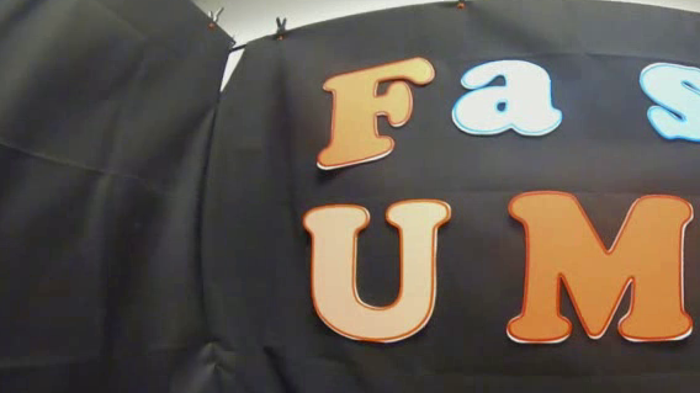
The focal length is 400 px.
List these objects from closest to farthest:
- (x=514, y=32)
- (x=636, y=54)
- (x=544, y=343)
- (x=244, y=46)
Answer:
(x=544, y=343)
(x=636, y=54)
(x=514, y=32)
(x=244, y=46)

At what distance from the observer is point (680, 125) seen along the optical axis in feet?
2.026

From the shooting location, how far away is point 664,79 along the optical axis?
667mm

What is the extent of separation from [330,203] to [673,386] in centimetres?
86.2

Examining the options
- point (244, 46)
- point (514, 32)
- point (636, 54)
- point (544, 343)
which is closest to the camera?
point (544, 343)

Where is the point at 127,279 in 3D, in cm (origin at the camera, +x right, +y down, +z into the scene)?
(-46.3, 15.3, 69.4)

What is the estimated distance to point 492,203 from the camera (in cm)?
74.7

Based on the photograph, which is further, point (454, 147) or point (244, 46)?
point (244, 46)

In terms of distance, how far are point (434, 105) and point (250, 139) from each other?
505 mm

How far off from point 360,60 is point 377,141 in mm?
313

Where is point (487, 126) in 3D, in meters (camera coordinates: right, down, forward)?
(0.289, -0.183, 0.817)

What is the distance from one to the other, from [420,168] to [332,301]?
380 mm

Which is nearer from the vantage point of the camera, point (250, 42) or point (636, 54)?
point (636, 54)

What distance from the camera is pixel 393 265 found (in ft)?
2.612

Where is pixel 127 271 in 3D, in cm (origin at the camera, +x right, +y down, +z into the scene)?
(-46.4, 13.7, 69.9)

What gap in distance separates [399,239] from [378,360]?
290 mm

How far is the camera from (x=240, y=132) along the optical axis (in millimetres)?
1083

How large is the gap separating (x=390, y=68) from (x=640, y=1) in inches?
31.53

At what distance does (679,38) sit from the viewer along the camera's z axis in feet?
2.250

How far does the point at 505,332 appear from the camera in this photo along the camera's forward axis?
0.648 metres

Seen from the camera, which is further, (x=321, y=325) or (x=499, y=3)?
(x=499, y=3)

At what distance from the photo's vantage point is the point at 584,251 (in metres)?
0.624

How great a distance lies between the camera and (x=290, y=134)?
1058 millimetres
